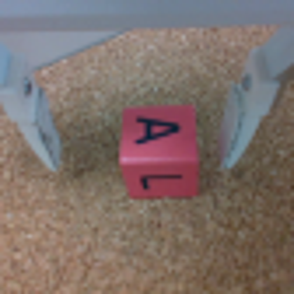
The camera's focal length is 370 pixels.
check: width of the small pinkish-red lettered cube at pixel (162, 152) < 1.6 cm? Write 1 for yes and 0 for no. 0
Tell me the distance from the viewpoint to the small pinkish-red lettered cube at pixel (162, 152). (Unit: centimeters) roughly 16.7 cm
